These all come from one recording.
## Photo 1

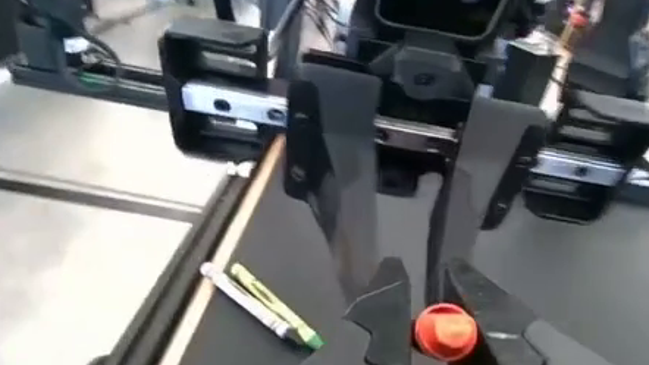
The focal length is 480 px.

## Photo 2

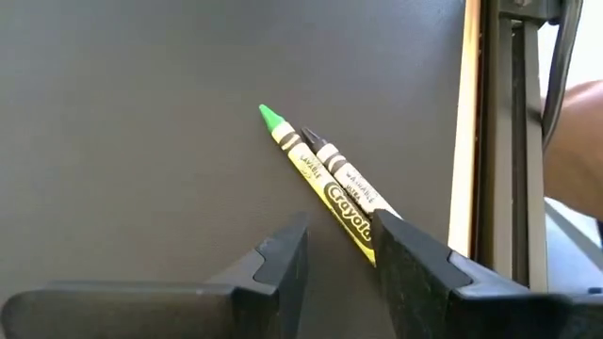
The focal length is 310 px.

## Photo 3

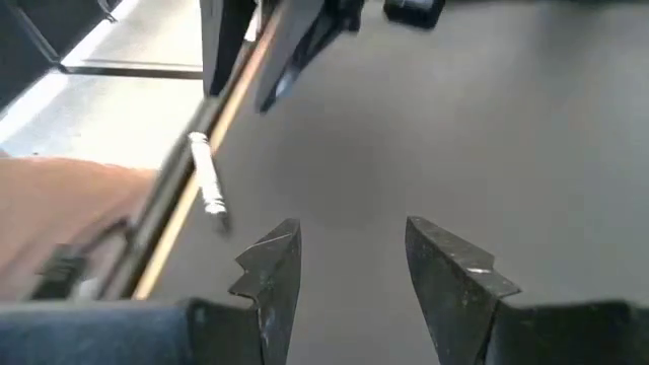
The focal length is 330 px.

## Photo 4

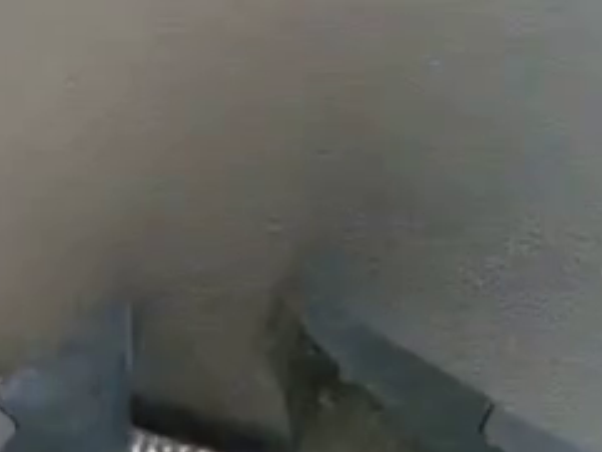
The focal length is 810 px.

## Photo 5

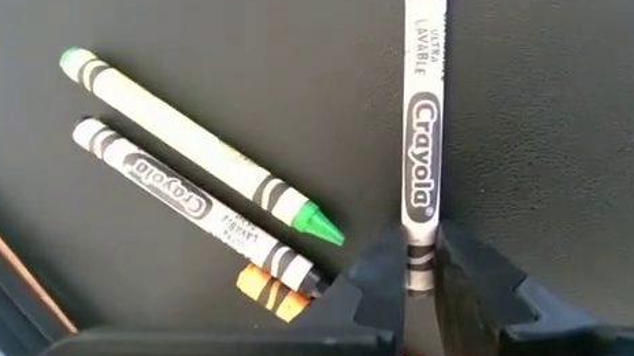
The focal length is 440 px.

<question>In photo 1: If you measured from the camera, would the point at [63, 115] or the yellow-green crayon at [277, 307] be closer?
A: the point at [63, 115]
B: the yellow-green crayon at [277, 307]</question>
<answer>B</answer>
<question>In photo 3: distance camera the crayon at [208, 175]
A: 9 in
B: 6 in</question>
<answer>A</answer>
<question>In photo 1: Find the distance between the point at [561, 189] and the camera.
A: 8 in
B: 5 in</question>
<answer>A</answer>
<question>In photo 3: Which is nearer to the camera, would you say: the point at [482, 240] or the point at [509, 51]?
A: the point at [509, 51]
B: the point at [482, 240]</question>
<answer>B</answer>
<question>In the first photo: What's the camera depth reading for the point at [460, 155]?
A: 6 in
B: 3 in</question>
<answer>A</answer>
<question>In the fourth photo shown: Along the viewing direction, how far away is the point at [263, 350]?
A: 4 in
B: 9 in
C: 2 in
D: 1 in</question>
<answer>A</answer>
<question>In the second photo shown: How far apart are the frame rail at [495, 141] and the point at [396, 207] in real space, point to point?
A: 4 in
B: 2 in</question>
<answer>B</answer>
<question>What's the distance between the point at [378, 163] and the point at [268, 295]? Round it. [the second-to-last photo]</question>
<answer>1 in</answer>
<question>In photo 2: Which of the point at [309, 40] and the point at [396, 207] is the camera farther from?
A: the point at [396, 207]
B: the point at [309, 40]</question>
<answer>B</answer>
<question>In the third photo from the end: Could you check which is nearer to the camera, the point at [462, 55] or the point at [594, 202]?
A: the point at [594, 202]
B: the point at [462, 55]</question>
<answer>A</answer>
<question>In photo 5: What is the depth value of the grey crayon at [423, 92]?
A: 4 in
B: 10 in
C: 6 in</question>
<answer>A</answer>
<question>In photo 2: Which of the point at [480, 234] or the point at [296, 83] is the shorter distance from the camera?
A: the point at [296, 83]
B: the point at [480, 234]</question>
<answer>B</answer>
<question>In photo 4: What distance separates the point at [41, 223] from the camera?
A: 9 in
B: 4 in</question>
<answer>B</answer>
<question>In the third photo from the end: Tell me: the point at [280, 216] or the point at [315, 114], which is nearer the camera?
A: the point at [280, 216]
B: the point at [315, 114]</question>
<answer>A</answer>
